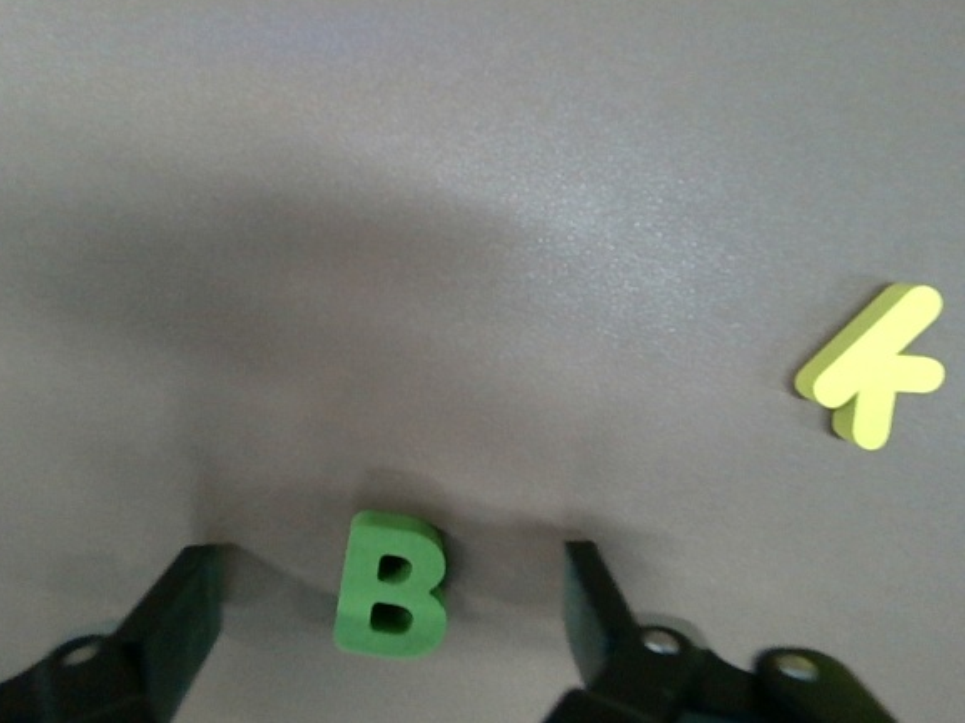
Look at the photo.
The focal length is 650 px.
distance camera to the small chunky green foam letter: 0.15 m.
